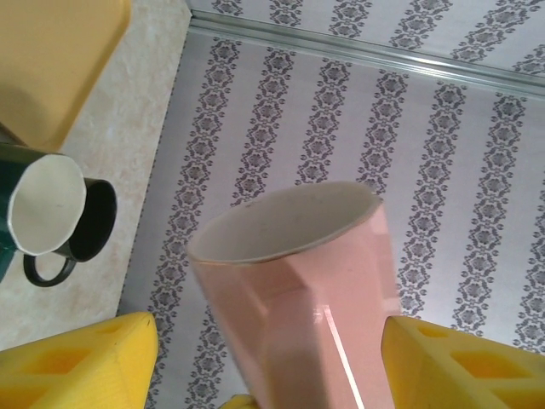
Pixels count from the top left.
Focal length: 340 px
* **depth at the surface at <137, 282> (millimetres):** 767
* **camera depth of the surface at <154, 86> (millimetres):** 637
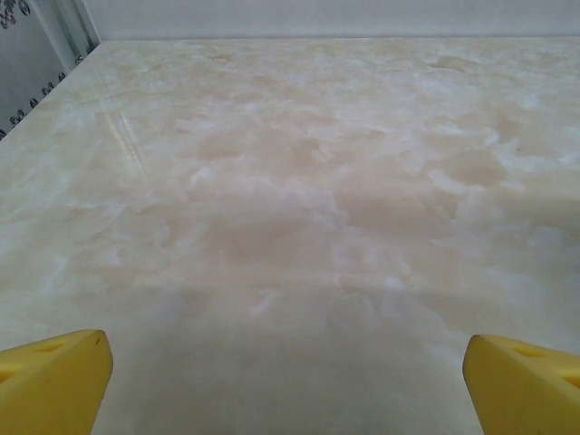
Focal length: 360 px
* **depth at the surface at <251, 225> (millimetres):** 206
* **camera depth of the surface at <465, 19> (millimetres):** 380
